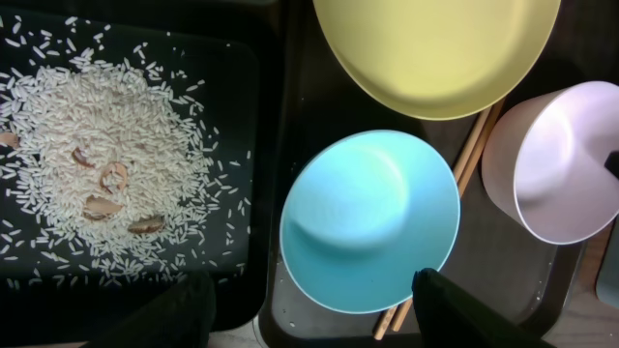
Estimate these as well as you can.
### how far left or right do the fingers have to go to be in line with the black tray at 68,314
A: left: 148 mm
B: right: 148 mm
A

### How far must I push the gripper forward so the fingertips line up with the light blue bowl at 370,216?
A: 251 mm
B: 134 mm
B

### Tell me the up/down offset of the black tray at 68,314 relative to the end effector's line of sight in the wrist image.
A: up: 88 mm
B: down: 88 mm
B

### Along the approach direction, how far must the gripper still advance to reach the black tray at 68,314?
A: 108 mm
B: 61 mm
B

### Quick one: lateral offset from the jaws to the light blue bowl at 370,216?
A: right: 46 mm
B: left: 46 mm
A

